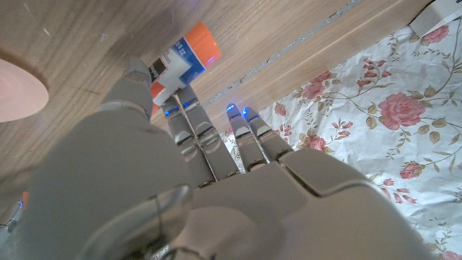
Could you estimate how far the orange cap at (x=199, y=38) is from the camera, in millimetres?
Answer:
Maybe 112 millimetres.
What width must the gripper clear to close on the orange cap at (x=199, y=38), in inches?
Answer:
That'd be about 0.6 inches.
